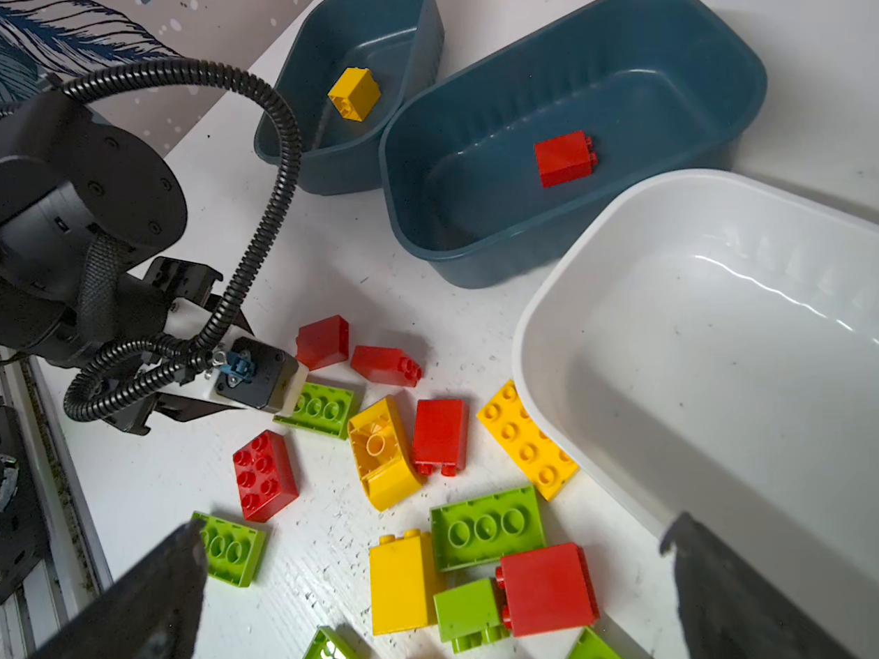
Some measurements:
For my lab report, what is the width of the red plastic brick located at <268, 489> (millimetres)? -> 36
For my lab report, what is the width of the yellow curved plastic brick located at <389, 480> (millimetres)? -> 32
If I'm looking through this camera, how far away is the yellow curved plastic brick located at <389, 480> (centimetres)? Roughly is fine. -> 29
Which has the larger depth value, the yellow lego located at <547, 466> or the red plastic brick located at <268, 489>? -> red plastic brick
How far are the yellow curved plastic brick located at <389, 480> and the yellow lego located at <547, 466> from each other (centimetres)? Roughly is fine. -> 10
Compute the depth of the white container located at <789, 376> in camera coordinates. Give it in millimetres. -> 251
